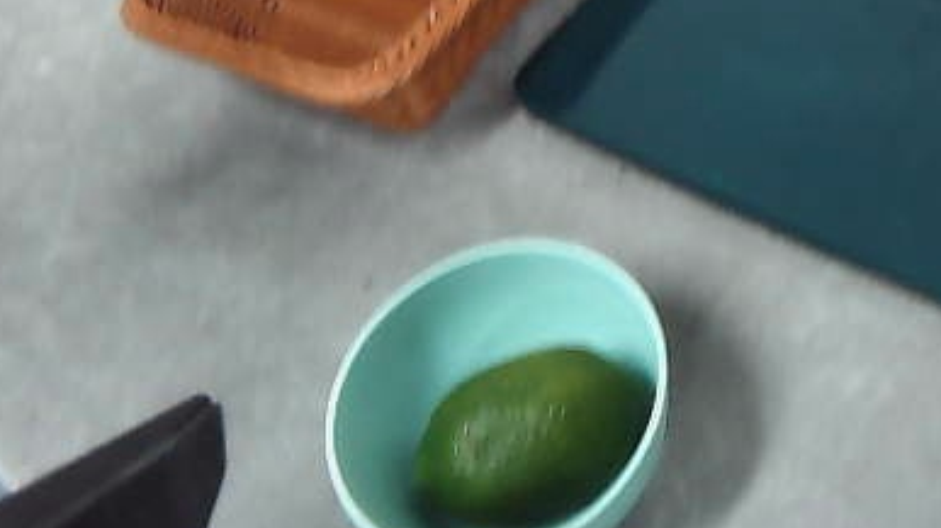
Operator: Along the approach vector, what's the offset from the TCP to the dark tray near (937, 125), in meters? Just the number.
Robot: 0.328
Operator: Exercise: find the lateral displacement from the fingertips to the dark tray. I need it in meters. Just the number. Use signs: + is right.
Robot: +0.130
Operator: What about the teal bowl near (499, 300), within 0.2 m of the jaw tips? Write 1 for yes and 0 for no.
Robot: 0
